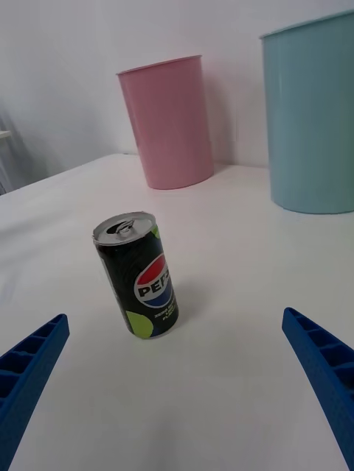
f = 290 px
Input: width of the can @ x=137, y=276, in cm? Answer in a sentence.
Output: The real-world width of the can @ x=137, y=276 is close to 4.9 centimeters.
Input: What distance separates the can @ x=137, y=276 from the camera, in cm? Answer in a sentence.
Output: The camera is separated from the can @ x=137, y=276 by 22.3 centimeters.
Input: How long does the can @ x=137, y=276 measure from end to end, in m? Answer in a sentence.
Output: End to end, the can @ x=137, y=276 spans about 0.112 meters.
